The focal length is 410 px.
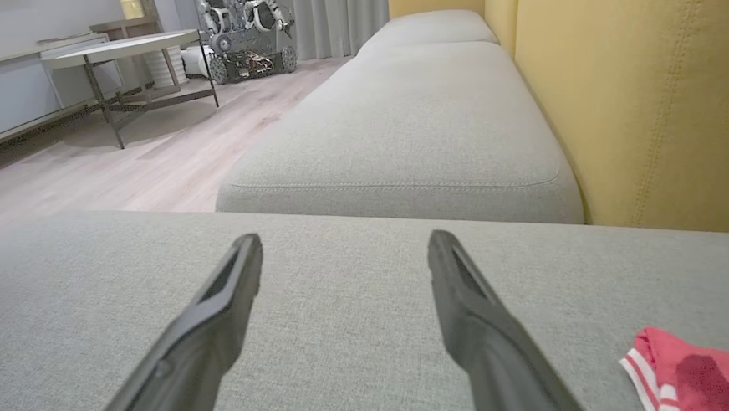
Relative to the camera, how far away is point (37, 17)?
237.6 centimetres

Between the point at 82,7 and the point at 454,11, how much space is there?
2471 millimetres

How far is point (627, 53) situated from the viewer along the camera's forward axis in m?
0.484

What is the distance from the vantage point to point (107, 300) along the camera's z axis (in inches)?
13.24

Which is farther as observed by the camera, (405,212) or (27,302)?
(405,212)

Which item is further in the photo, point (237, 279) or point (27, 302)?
point (27, 302)

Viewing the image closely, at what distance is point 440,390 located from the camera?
0.233 metres

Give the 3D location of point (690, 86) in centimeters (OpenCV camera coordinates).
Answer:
(32.1, -11.7, 41.9)

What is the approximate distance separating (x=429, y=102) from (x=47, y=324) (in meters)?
0.687

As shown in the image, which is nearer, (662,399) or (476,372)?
(476,372)

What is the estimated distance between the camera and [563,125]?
28.34 inches

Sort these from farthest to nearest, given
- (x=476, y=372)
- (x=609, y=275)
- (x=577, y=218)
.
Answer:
1. (x=577, y=218)
2. (x=609, y=275)
3. (x=476, y=372)

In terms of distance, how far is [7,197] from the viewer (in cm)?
159.2

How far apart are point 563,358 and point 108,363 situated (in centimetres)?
29.8

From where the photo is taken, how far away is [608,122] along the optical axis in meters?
0.537

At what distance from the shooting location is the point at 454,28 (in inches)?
70.97

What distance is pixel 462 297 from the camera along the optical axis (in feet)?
0.277

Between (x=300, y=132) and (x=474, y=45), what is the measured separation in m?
0.867

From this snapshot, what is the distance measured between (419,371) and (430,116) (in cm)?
55.4

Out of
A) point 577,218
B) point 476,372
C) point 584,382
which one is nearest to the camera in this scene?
point 476,372

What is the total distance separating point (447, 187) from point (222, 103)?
2.340 metres

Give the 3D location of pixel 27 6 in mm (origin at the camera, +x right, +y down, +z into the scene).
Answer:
(-2020, -1198, 2309)

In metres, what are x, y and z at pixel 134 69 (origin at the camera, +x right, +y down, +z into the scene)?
(-1.805, -1.063, 3.124)
